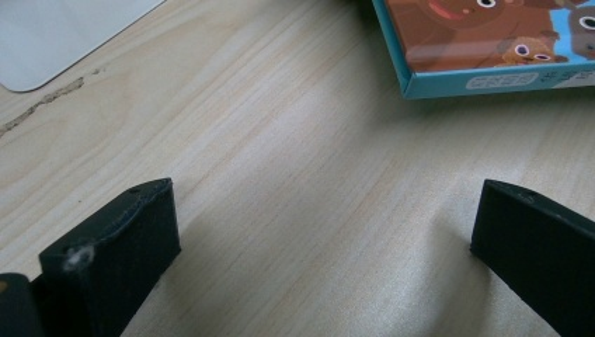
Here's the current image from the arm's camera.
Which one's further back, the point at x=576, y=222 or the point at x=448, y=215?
The point at x=448, y=215 lies farther out.
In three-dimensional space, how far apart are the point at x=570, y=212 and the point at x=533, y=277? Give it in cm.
It's about 1.6cm.
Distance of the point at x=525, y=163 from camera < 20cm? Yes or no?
Yes.
